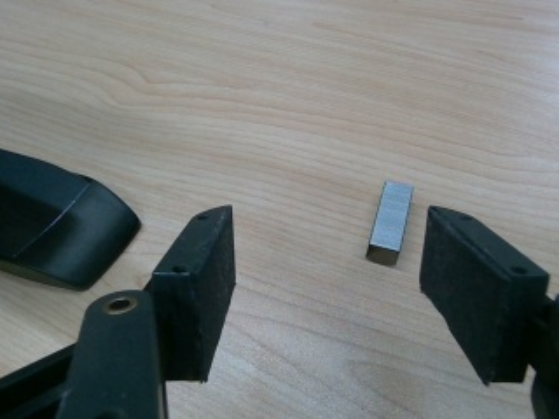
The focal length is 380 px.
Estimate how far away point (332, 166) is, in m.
0.191
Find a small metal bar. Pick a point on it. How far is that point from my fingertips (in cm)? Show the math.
Where the fingertips would meet: pixel (326, 231), depth: about 11.2 cm
Small metal bar: pixel (390, 220), depth: about 15.8 cm
Forward = object depth - fingertip depth = 15.8 - 11.2 = 4.6 cm
Right of the fingertips: about 3.0 cm
Down from the fingertips: about -0.2 cm
Distance = sqrt(forward^2 + right^2 + down^2) = sqrt(4.6^2 + 3.0^2 + (-0.2)^2) = 5.5 cm
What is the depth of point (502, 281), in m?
0.069
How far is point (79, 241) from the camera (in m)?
0.155
